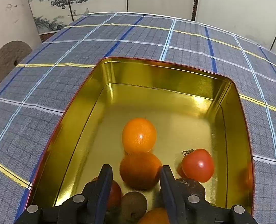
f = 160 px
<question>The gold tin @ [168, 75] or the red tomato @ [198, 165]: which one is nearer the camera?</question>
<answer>The red tomato.</answer>
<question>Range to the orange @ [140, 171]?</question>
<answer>118 millimeters.</answer>
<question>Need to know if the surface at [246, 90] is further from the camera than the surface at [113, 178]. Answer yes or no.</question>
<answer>Yes.</answer>
